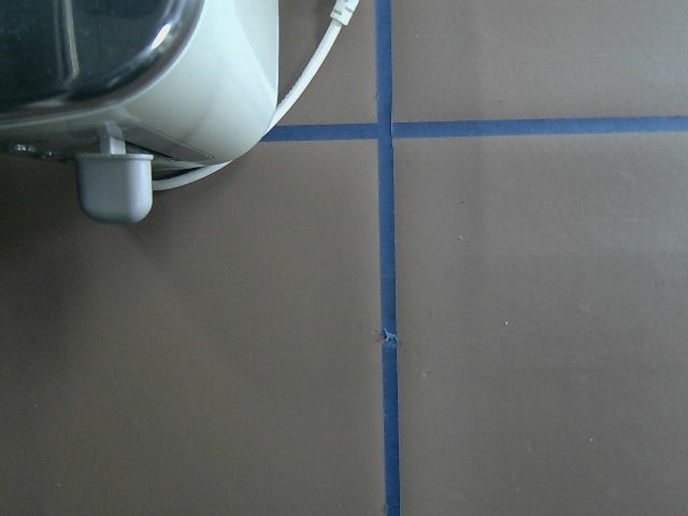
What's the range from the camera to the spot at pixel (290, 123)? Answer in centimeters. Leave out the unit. 31.8
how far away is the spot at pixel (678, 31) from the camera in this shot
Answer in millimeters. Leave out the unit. 313
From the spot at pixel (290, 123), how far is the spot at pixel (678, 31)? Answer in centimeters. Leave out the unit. 25.2
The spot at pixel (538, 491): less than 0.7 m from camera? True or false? true
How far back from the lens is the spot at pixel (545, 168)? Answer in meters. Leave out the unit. 0.321
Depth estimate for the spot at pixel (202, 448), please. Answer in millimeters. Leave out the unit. 336
